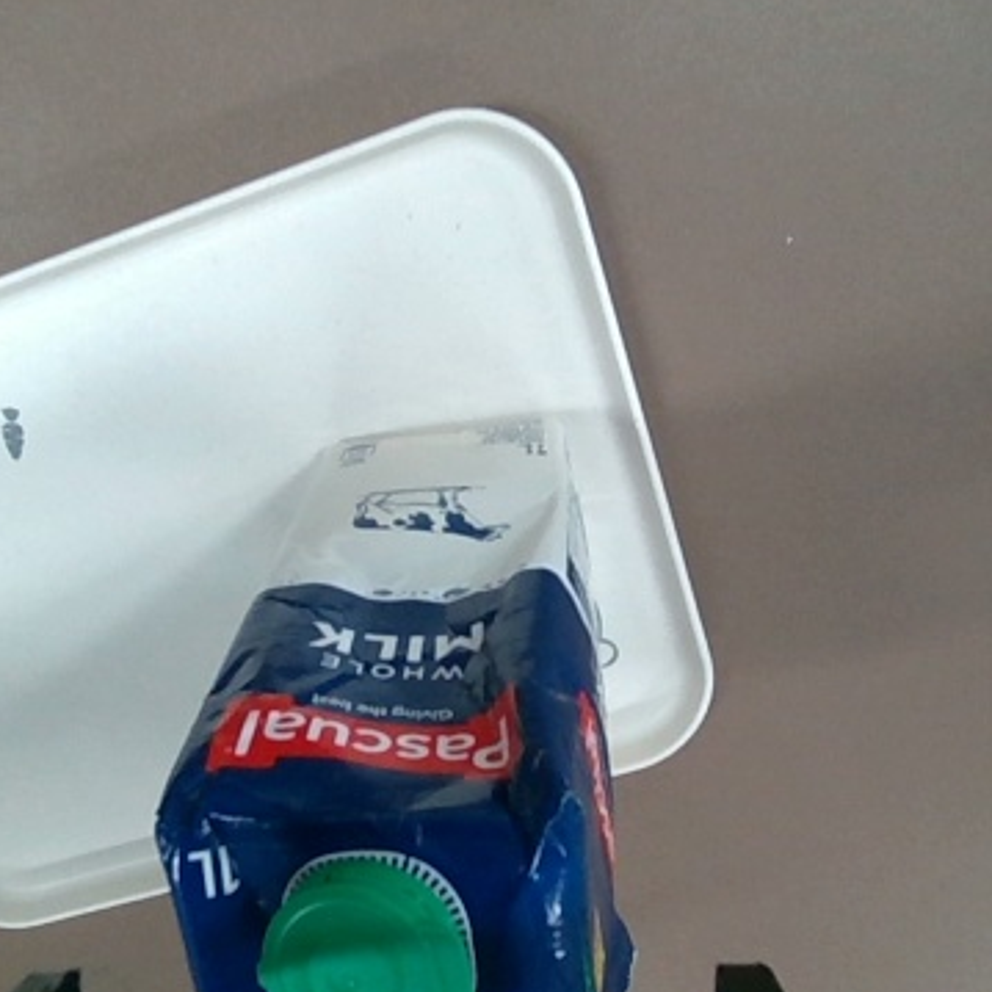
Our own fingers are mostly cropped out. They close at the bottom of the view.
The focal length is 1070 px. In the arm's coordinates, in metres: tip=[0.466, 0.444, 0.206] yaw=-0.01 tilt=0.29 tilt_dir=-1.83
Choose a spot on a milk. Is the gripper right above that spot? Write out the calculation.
Milk: pixel (407, 871)
Spot straight below the gripper: (400, 985)
Offset right in the picture ≈ 0.001 m
Offset up in the picture ≈ 0.017 m
Picture right, in the arm's axes = (cos(yaw), sin(yaw)) = (cos(-0.01), sin(-0.01)) = (1.000, -0.010)
Picture up, in the arm's axes = (-sin(yaw), cos(yaw)) = (0.010, 1.000)
Move = offset right × picture right + offset up × picture up = 0.001 × (1.000, -0.010) + 0.017 × (0.010, 1.000) = (0.001, 0.017) m
Target = tip + move = (0.466, 0.444) + (0.001, 0.017) = (0.467, 0.461) m
Length of the move = √(0.001² + 0.017²) = 0.017 m
Lined up (within 0.02 m)? 0.017 < 0.02, so yes
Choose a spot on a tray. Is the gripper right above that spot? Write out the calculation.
Tray: pixel (48, 620)
Spot straight below the gripper: (400, 985)
Offset right in the picture ≈ -0.148 m
Offset up in the picture ≈ -0.030 m, ignoring height (the point only appears above the landing spot because of the viewpoint)
Picture right, in the arm's axes = (cos(yaw), sin(yaw)) = (cos(-0.01), sin(-0.01)) = (1.000, -0.010)
Picture up, in the arm's axes = (-sin(yaw), cos(yaw)) = (0.010, 1.000)
Move = offset right × picture right + offset up × picture up = -0.148 × (1.000, -0.010) + (-0.030) × (0.010, 1.000) = (-0.148, -0.029) m
Target = tip + move = (0.466, 0.444) + (-0.148, -0.029) = (0.318, 0.415) m
Length of the move = √((-0.148)² + (-0.029)²) = 0.151 m
Lined up (within 0.02 m)? 0.151 ≥ 0.02, so no
